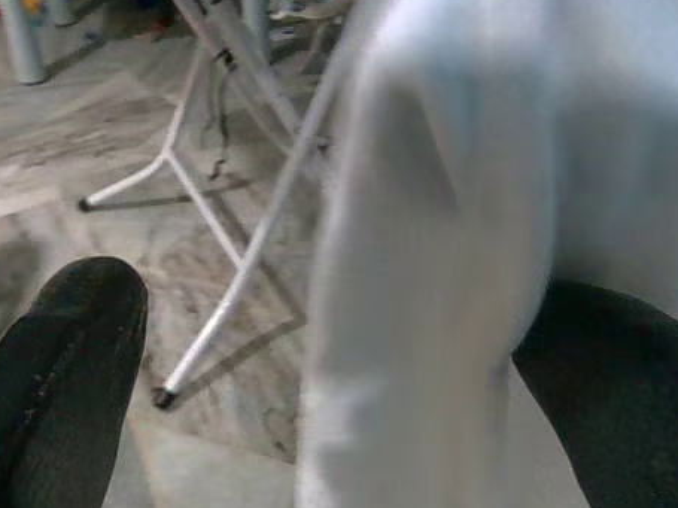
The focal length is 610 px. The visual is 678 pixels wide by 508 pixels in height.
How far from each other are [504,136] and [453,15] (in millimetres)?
16

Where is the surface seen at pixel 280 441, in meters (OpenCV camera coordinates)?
(-0.085, 0.277, 0.880)

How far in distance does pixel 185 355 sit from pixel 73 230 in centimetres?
40.8

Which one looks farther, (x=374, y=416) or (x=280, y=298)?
(x=280, y=298)

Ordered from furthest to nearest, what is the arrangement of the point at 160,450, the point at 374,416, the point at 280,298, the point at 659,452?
the point at 280,298, the point at 160,450, the point at 374,416, the point at 659,452

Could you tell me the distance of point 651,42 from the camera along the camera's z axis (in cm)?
7.7

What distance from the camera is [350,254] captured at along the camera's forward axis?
9.8 cm

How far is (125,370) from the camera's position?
0.295 feet

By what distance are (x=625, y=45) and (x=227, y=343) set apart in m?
0.964

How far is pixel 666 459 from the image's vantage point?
6.7cm

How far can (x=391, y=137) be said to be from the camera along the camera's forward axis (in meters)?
0.082

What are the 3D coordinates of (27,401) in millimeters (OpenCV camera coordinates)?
(-32, 15, 59)

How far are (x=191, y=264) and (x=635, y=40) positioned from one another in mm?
1097

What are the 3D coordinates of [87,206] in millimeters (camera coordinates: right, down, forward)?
(-522, -99, 1224)

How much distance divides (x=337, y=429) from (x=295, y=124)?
0.780 m

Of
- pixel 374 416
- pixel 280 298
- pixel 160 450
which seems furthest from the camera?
pixel 280 298

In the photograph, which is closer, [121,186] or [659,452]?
[659,452]

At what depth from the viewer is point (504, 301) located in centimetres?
8.8

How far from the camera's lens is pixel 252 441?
0.878m

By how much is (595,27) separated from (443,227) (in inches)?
1.23

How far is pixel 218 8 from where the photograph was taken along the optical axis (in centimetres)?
69.7

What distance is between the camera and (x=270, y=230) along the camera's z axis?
2.908 ft
